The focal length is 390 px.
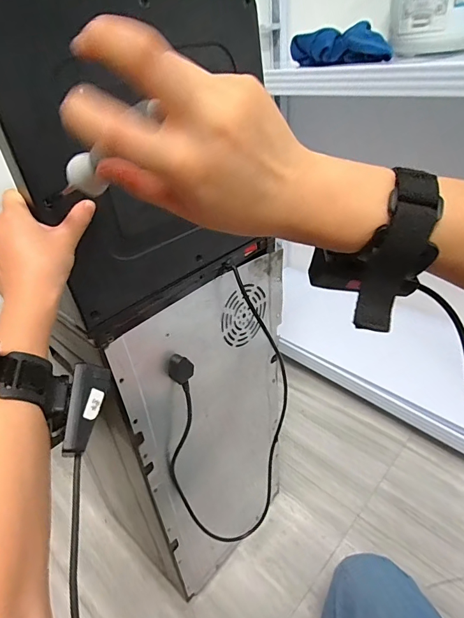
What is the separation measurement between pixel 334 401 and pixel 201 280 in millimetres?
897

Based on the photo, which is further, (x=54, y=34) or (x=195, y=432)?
(x=195, y=432)

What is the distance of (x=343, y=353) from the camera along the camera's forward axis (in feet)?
3.877

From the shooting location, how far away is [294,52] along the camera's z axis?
903 mm

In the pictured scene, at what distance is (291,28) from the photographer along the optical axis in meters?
1.295

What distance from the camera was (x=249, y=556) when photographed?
3.003 ft

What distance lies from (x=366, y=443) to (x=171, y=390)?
31.28 inches

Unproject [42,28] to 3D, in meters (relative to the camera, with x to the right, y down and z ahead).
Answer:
(-0.231, -0.343, 0.473)

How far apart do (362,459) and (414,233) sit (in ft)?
3.405

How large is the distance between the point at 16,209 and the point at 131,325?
171mm

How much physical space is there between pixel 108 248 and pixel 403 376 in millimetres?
932

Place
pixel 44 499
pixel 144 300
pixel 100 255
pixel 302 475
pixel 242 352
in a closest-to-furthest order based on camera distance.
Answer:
1. pixel 44 499
2. pixel 100 255
3. pixel 144 300
4. pixel 242 352
5. pixel 302 475

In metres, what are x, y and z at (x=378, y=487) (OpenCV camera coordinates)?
(0.386, 0.470, 1.021)

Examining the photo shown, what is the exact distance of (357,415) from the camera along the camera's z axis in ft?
3.964

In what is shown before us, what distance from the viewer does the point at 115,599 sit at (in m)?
0.843

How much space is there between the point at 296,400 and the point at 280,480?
0.286 metres

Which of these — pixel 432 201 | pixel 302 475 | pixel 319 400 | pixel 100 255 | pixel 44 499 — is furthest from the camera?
pixel 319 400

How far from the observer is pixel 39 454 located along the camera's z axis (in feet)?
0.836

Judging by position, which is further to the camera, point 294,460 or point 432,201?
point 294,460

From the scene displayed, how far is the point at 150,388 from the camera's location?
0.507 meters

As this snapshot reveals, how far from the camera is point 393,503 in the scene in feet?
3.225

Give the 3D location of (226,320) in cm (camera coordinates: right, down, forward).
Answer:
(-0.8, 1.7, 57.7)

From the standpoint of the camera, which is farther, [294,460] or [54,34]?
[294,460]
